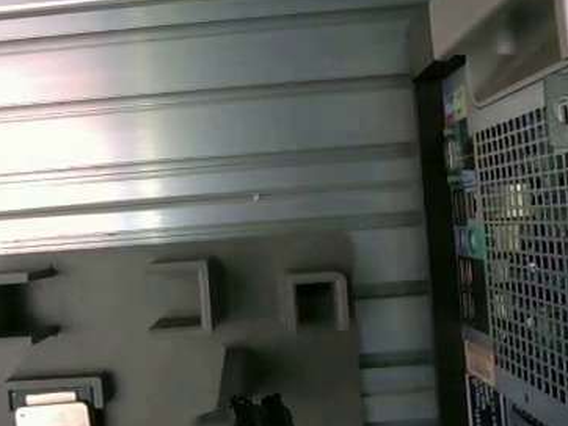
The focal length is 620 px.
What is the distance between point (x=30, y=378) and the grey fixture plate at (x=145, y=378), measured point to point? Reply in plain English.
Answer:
About 6.6 centimeters.
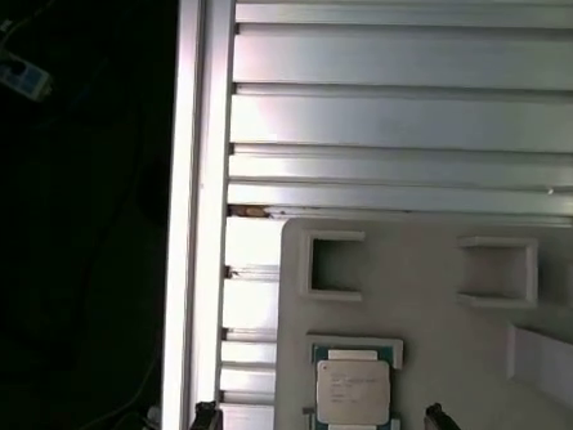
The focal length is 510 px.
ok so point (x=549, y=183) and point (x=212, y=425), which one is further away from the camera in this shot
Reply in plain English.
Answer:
Point (x=549, y=183), I'd say.
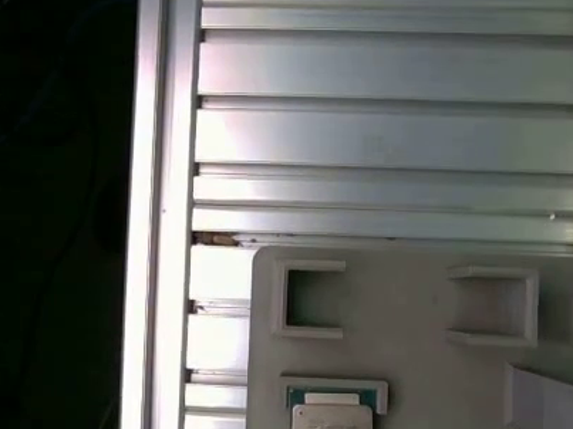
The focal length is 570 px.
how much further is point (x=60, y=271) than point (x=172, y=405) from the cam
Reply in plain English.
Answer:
Depth difference is 81.6 centimeters.
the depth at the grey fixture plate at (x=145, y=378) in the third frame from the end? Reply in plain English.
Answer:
That's 34.6 centimeters.
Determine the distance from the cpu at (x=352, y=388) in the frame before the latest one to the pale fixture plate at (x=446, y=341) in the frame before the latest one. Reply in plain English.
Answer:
Roughly 6.5 centimeters in a straight line.
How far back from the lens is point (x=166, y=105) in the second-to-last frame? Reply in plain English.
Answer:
About 117.3 centimeters from the camera.
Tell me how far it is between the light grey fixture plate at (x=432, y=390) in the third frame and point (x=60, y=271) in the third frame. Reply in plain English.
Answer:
Straight line: 98.5 centimeters.
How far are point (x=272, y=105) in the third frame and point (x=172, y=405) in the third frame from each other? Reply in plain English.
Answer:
18.2 centimeters
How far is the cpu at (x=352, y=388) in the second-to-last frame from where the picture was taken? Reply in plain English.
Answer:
Its depth is about 29.6 centimeters.
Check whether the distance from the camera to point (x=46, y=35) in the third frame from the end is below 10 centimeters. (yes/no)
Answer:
No
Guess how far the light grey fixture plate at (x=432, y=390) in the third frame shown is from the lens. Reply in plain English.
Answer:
30.7 centimeters from the camera.
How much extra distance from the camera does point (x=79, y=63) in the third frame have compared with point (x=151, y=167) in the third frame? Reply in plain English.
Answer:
By about 85.2 centimeters.
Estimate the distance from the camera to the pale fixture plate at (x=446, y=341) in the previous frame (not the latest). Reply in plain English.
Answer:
31.0 centimeters.
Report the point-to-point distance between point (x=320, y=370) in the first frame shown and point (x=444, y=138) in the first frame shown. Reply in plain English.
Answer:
~14.4 centimeters
